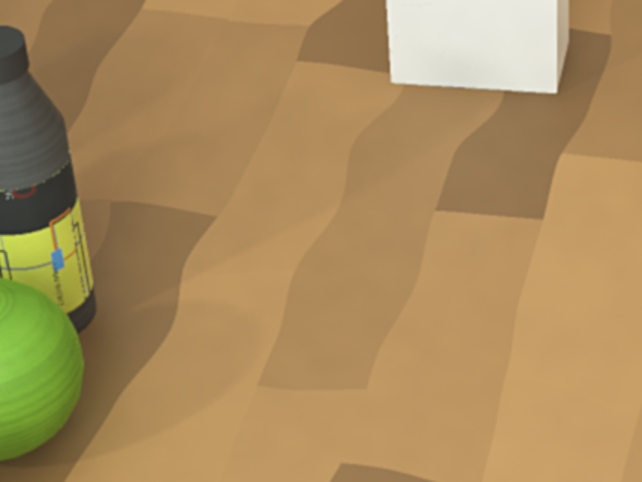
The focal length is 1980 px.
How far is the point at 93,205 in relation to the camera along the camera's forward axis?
102.5 centimetres

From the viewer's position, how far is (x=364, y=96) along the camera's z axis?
109.1cm

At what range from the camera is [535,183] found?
1.014m

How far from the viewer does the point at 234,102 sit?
1.095 meters

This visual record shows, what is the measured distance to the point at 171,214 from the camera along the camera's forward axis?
39.92 inches
